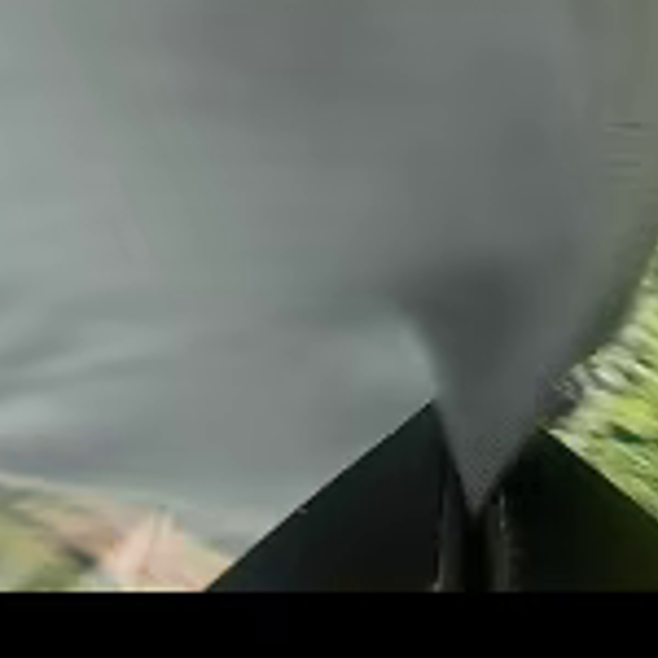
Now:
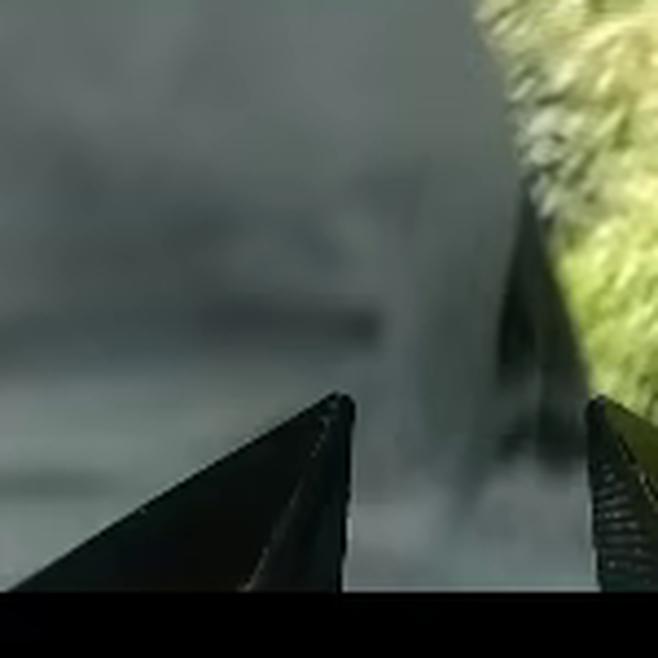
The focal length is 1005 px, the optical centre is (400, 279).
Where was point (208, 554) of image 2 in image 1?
on the gripper
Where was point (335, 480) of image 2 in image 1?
on the gripper
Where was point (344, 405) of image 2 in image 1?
on the gripper
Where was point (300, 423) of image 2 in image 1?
on the gripper
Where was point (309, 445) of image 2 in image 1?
on the gripper
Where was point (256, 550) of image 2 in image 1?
on the gripper
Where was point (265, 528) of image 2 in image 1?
on the gripper
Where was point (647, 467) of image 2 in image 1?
on the gripper
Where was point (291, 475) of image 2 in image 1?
on the gripper
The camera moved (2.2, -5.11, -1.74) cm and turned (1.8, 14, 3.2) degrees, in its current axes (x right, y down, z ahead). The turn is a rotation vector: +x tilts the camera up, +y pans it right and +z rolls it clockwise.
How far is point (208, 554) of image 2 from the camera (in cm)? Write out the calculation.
In image 1: it moves with the camera, so can't triangulate
Depth ≈ 10.9 cm
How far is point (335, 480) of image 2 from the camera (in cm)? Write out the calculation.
In image 1: it moves with the camera, so can't triangulate
Depth ≈ 15.3 cm
